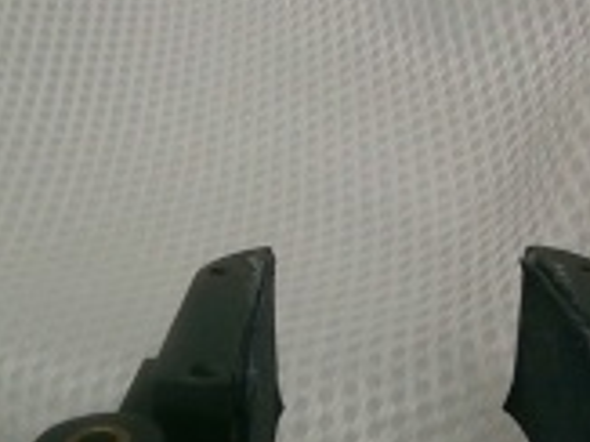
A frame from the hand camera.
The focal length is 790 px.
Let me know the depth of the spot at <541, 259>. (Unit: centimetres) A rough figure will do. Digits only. 9
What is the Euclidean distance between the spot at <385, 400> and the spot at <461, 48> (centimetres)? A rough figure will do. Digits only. 10
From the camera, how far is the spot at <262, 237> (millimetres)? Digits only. 174
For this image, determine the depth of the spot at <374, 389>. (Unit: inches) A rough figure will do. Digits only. 5
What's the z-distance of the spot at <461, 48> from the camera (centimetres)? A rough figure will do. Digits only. 18
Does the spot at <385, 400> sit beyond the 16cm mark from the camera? no
